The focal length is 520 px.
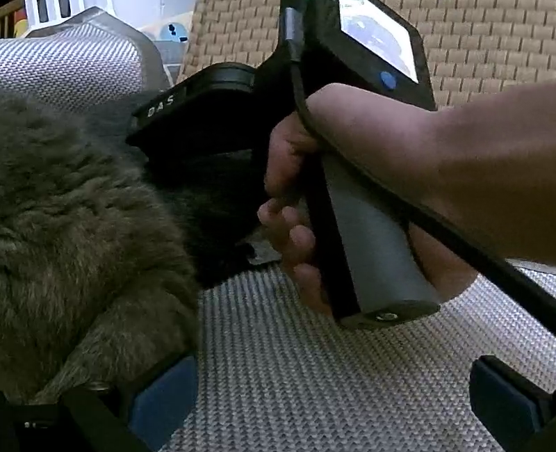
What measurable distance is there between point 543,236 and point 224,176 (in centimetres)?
19.5

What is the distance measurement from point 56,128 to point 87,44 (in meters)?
0.283

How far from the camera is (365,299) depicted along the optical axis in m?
0.176

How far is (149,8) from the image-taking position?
2.066 feet

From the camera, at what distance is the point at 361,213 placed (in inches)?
7.49

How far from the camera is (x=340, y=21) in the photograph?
22.1 centimetres

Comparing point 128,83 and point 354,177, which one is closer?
point 354,177

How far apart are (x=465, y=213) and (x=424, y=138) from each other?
3.0 cm

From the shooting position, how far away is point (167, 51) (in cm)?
50.9

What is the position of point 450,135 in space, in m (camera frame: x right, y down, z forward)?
(0.057, -0.030, 0.161)

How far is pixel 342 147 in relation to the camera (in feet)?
0.642

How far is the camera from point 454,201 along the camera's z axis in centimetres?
16.0

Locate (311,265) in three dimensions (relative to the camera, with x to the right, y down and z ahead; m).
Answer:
(0.014, 0.016, 0.214)

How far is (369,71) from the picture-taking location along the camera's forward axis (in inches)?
8.63

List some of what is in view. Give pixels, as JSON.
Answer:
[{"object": "grey woven cushion", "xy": [342, 439]}]

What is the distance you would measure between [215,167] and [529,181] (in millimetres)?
196
